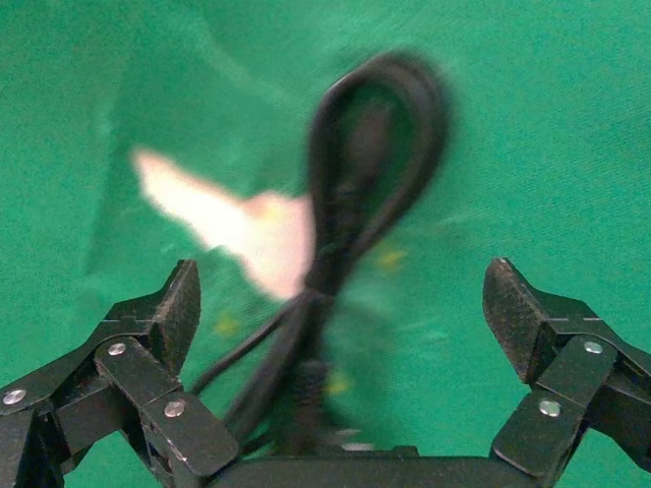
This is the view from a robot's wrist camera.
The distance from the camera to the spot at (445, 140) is 19cm.
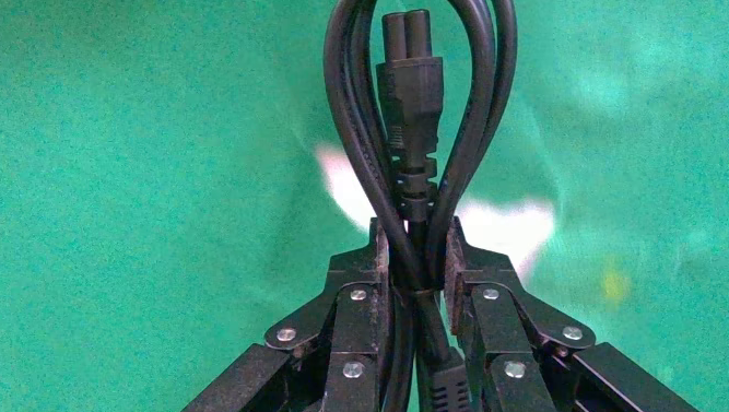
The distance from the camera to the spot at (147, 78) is 23cm.
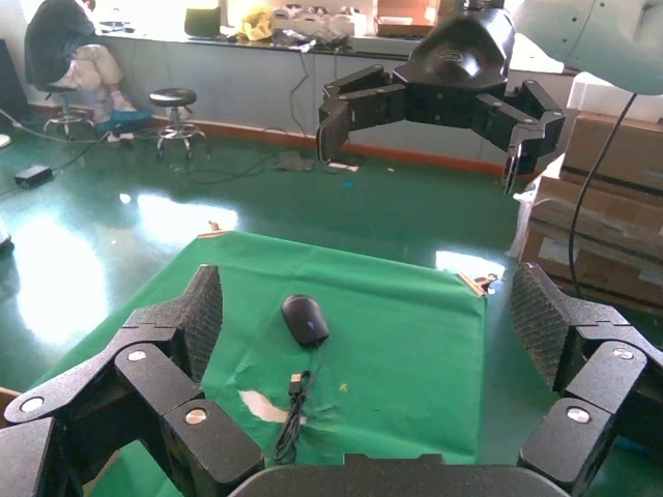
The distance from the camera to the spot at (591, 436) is 8cm.
